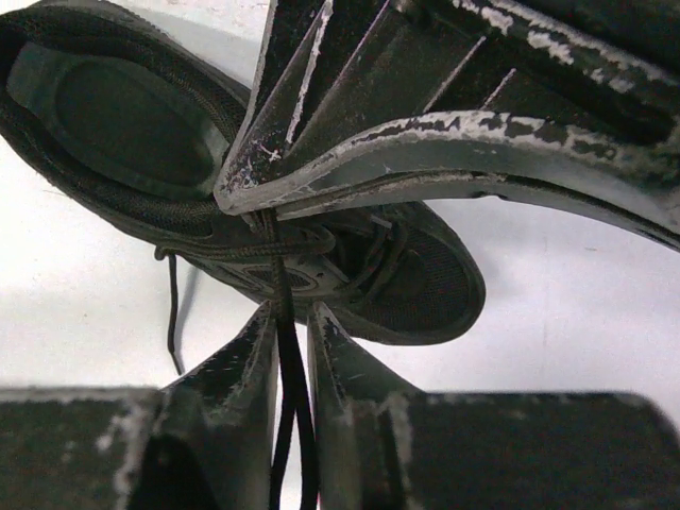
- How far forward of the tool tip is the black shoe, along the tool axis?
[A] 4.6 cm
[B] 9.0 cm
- [B]
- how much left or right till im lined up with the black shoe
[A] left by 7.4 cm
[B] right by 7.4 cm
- [A]
